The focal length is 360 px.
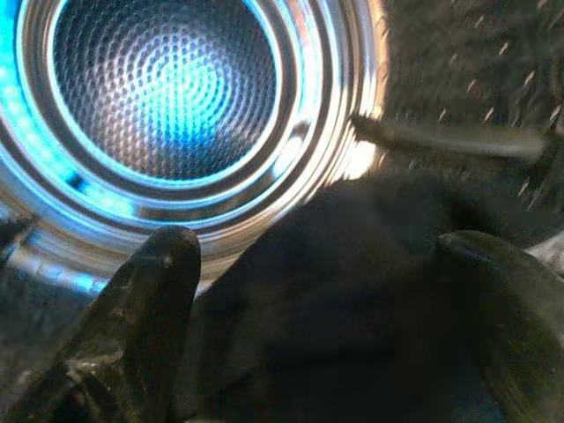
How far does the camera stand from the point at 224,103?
507 mm

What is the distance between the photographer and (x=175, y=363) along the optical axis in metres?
0.077

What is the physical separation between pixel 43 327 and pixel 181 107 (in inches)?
12.17

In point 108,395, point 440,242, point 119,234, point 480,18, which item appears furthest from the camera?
point 119,234

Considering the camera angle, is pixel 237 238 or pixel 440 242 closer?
pixel 440 242

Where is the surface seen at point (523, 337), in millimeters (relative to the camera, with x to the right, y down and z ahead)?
(43, 23, 64)

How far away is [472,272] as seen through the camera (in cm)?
8.0

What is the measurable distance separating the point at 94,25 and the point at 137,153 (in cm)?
16.1

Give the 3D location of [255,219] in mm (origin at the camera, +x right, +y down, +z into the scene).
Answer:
(-44, 14, 526)

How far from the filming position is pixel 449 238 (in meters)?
0.091

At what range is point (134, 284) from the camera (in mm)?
66

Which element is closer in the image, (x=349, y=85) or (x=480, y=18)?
(x=480, y=18)

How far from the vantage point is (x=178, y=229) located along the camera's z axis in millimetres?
90

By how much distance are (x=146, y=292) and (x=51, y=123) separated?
48.1cm

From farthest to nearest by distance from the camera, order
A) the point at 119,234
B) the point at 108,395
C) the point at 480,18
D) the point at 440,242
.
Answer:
the point at 119,234, the point at 480,18, the point at 440,242, the point at 108,395

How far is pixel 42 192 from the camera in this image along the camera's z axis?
0.448 meters

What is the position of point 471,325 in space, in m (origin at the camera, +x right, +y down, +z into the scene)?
(0.042, 0.026, 0.080)

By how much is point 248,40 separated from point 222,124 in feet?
0.396

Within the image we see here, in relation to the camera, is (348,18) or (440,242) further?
(348,18)

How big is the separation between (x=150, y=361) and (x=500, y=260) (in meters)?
0.071

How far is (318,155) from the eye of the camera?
0.526 m

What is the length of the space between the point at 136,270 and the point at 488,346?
7.3 centimetres

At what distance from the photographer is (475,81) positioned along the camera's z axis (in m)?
0.379
